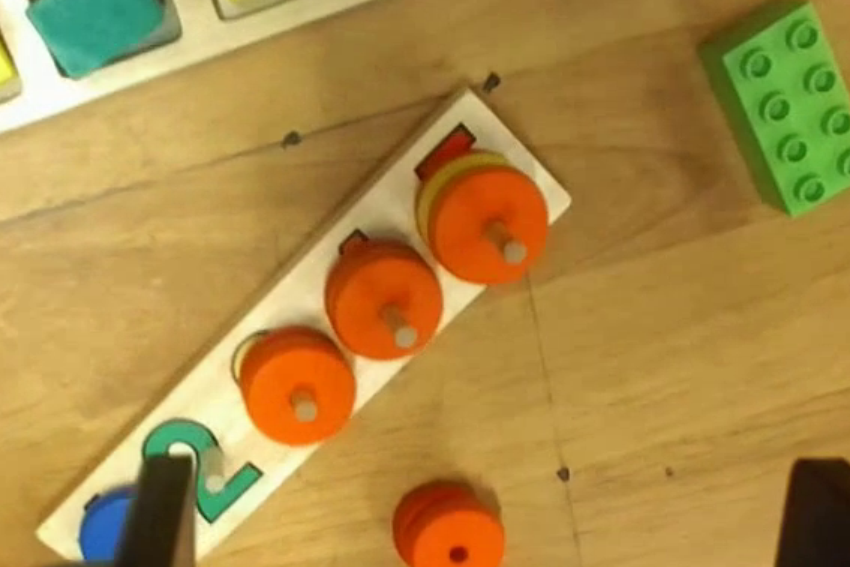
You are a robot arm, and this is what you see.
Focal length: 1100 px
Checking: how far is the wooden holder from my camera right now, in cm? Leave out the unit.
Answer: 37
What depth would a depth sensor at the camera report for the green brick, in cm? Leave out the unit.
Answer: 35
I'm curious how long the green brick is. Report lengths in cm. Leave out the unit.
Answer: 7
